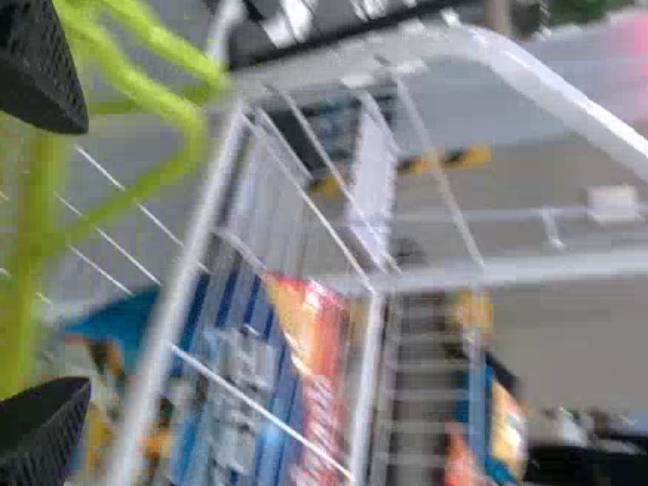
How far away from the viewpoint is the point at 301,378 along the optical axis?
0.456m

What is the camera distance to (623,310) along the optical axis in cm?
158.8

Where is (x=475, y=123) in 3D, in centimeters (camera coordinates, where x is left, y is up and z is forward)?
(-55.0, 43.6, 215.2)

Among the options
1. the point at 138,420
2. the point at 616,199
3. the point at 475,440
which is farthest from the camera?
the point at 616,199

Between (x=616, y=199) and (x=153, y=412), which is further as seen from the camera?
(x=616, y=199)

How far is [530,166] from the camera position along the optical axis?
6.483 ft

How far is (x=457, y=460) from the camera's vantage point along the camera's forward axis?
4.221 ft

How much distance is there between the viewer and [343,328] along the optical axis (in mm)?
511

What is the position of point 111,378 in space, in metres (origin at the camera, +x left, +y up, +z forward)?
(0.161, -0.103, 0.436)

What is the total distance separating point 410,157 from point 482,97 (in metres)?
0.343

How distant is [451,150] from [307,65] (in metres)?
1.883

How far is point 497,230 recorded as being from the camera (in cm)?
177.4

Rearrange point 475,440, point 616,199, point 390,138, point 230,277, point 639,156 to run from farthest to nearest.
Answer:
point 390,138, point 616,199, point 475,440, point 230,277, point 639,156

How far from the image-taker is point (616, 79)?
1.933 meters

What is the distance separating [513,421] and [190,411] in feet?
4.177

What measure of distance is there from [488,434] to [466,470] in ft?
0.407

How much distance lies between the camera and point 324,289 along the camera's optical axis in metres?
0.507

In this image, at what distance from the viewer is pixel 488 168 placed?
205.5cm

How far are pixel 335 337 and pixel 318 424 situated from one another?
7.7cm

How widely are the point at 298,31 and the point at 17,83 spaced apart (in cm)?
274.0

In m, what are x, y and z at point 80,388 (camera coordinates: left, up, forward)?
(0.066, -0.040, 0.155)

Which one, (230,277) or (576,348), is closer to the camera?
(230,277)

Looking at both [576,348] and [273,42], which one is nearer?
[576,348]
